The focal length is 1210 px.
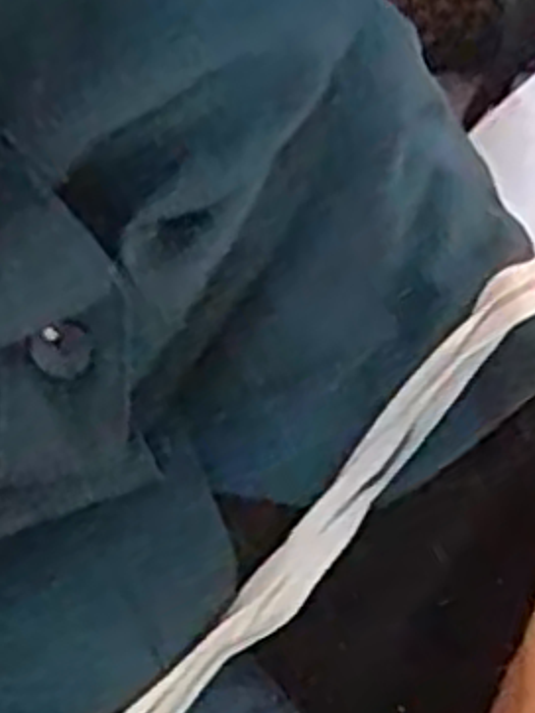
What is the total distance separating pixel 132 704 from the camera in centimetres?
33.5

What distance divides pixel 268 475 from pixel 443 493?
2.96 inches

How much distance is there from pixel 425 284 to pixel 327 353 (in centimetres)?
5.5

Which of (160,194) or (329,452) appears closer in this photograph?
(160,194)

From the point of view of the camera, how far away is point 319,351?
1.162ft

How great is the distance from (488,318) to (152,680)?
15.4 cm

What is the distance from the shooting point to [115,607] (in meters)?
0.318

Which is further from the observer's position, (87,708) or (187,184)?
(87,708)

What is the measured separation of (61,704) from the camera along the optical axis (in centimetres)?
32.5

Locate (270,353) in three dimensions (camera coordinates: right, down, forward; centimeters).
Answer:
(0.1, -0.1, 34.0)

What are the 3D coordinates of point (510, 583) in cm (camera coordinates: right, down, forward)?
(7.6, 7.1, 37.8)

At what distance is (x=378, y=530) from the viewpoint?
0.390 m

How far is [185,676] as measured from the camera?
343mm

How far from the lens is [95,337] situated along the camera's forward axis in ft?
0.848

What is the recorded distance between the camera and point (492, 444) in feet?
1.264

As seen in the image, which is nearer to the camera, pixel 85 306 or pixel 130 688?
pixel 85 306

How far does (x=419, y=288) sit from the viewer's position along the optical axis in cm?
39.3

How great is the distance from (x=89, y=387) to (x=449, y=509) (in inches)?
6.42

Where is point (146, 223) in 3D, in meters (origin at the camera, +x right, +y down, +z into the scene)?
(-0.025, -0.027, 0.258)

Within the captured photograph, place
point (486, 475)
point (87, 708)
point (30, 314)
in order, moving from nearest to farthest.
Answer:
point (30, 314)
point (87, 708)
point (486, 475)

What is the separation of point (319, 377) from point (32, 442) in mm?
112

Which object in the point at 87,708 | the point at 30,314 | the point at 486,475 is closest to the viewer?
the point at 30,314

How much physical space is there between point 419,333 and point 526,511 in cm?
6.4
